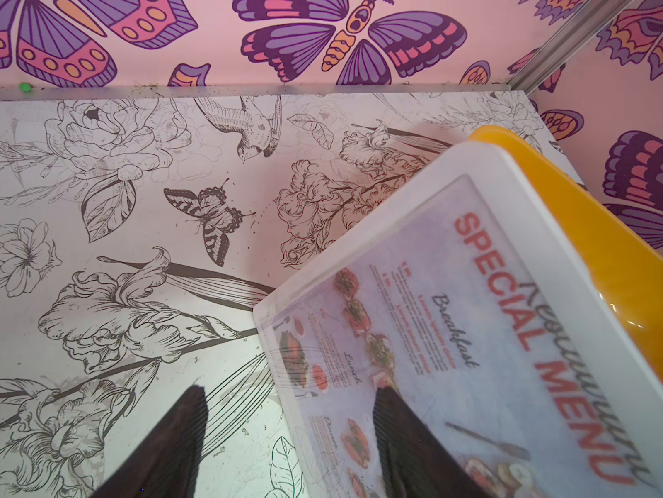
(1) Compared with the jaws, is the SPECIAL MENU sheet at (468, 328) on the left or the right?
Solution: Right.
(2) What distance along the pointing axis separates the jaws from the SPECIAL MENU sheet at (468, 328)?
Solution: 1.8 cm.
